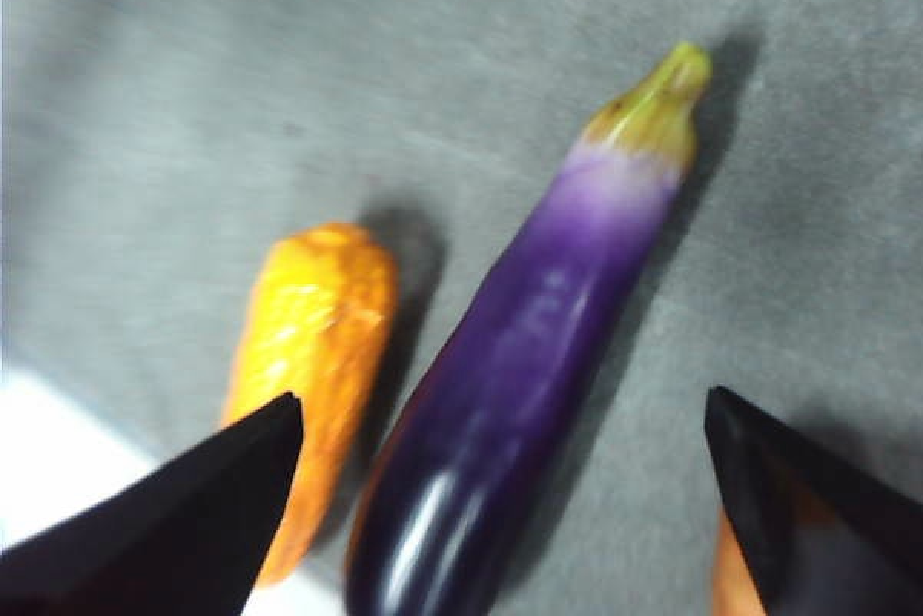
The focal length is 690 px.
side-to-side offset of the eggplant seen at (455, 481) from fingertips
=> 0.6 inches to the left
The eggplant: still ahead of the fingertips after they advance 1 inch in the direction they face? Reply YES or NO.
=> YES
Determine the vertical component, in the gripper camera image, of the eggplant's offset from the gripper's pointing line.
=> 2.3 inches down
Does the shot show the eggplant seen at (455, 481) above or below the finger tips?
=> below
